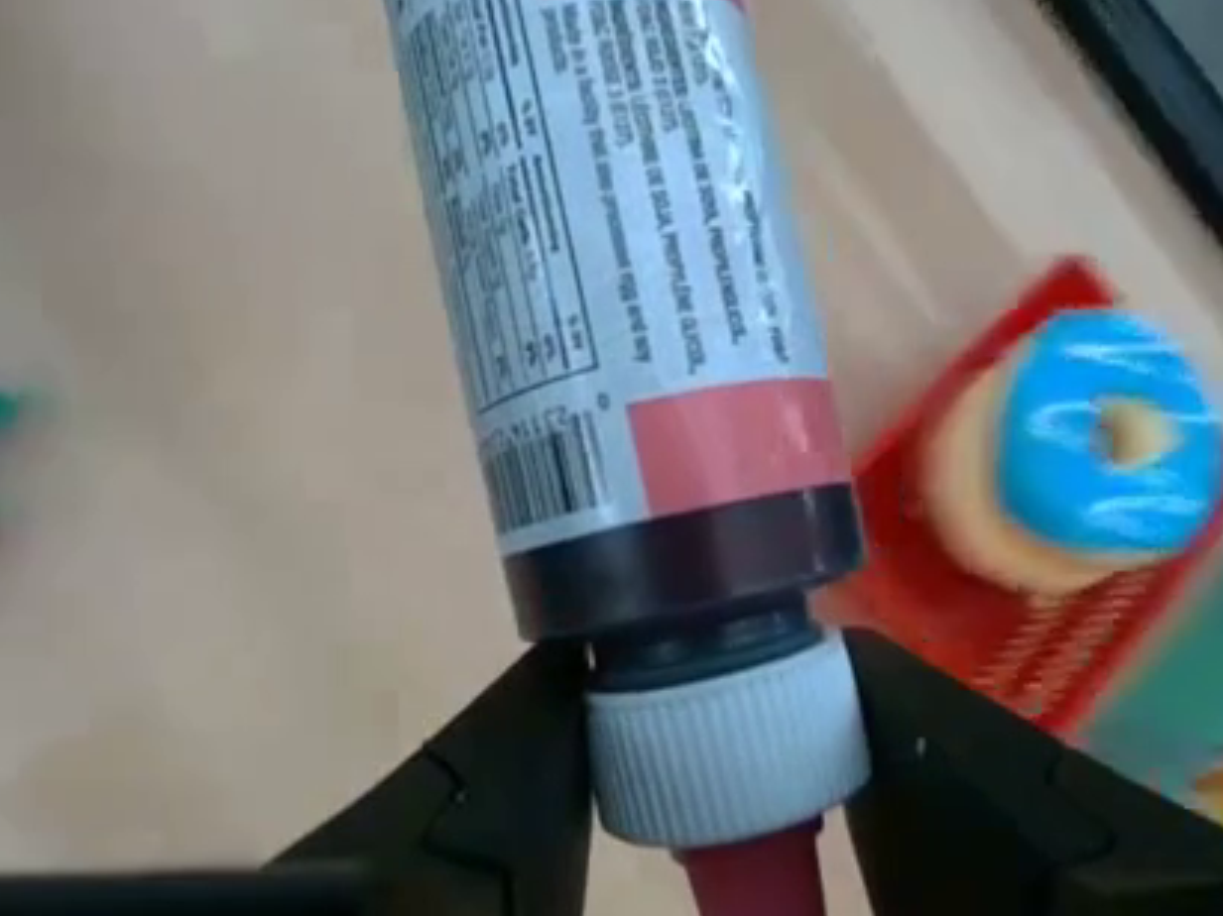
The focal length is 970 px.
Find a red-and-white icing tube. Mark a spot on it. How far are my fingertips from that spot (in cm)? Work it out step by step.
Where the fingertips would meet: at (726, 669), depth ≈ 10.9 cm
Red-and-white icing tube: at (614, 304), depth ≈ 8.5 cm
Ahead = object depth - fingertip depth = 8.5 - 10.9 = -2.4 cm
Right of the fingertips ≈ -1.2 cm
Down from the fingertips ≈ -3.6 cm
Straight-line distance = √(ahead² + right² + down²) = √((-2.4)² + (-1.2)² + (-3.6)²) = 4.5 cm
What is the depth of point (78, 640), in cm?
28.8
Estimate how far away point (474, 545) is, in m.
0.328
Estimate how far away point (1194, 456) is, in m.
0.305
